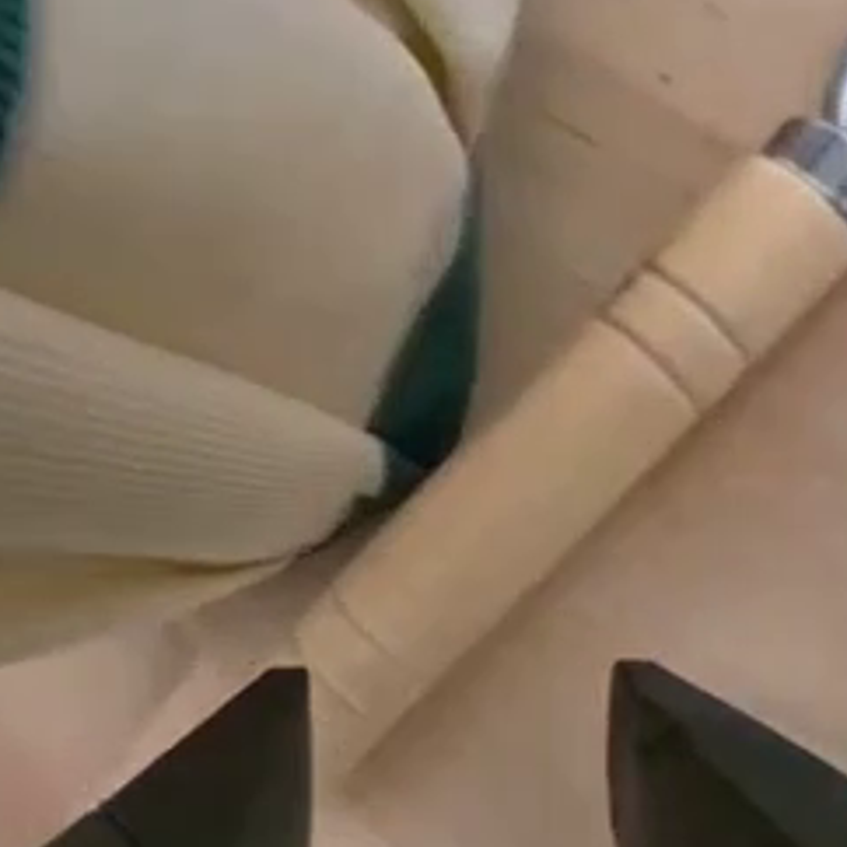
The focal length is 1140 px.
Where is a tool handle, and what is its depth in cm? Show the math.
Position in the image: (533, 481)
Opposite edges: (506, 417), (603, 513)
Size in the image = √((603 - 506)² + (513 - 417)²) = 136 px
True size ≈ 1.5 cm
Depth = focal length · true size / size in the image = 1140 · 1.5 / 136 = 12.6 cm
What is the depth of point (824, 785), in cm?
7.9
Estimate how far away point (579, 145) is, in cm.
14.1
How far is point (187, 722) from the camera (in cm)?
15.1
